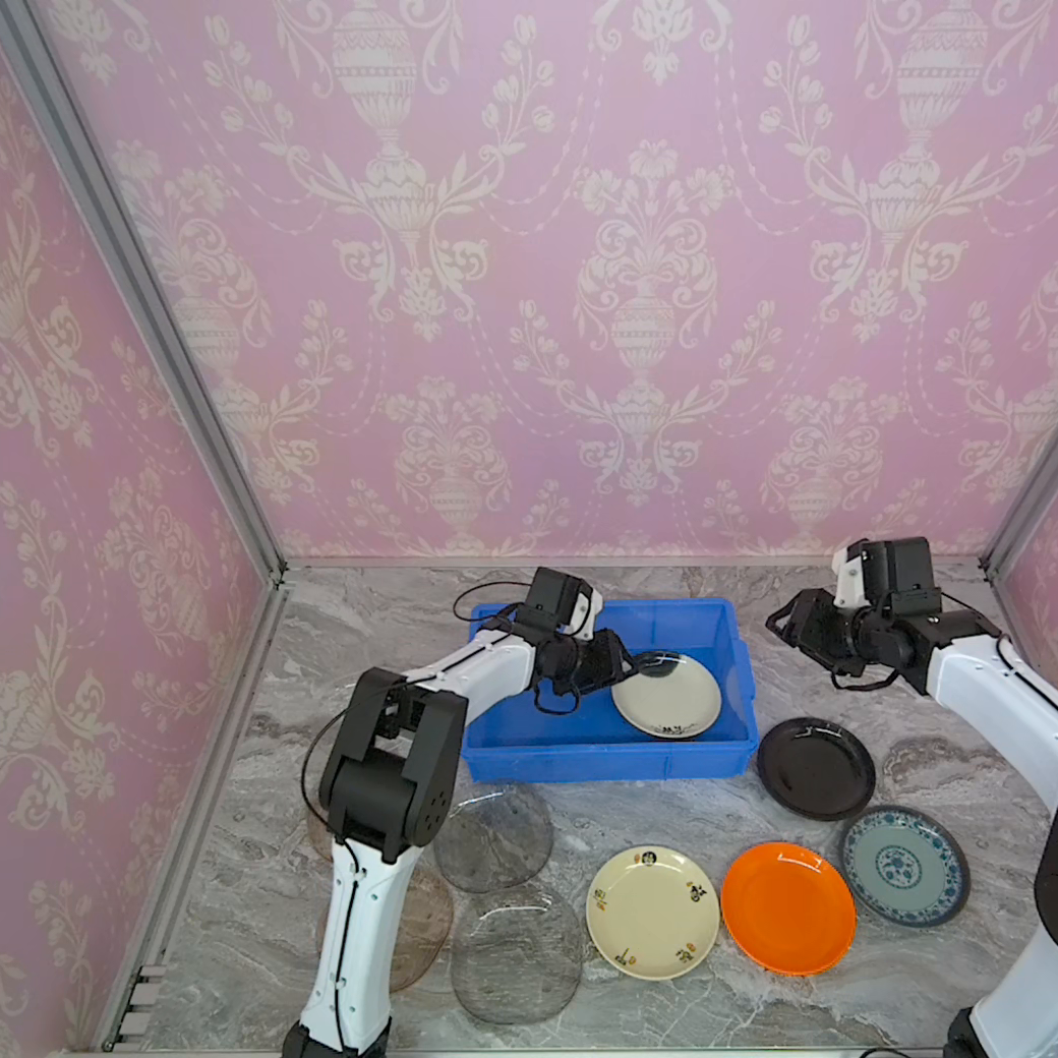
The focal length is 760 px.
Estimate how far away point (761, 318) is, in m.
0.953
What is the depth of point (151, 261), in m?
0.902
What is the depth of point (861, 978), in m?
0.832
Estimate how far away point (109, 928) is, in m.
0.878
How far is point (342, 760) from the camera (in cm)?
61.1
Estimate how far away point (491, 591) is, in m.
0.945
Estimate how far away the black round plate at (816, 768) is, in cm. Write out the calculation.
Physical size ~ 14.7 cm
Opposite edges: (774, 726), (858, 810)
Size in pixels = sqrt((858 - 774)**2 + (810 - 726)**2) = 119 px
Distance from the camera = focal length * physical size / size in pixels = 760 * 14.7 / 119 = 93.9 cm
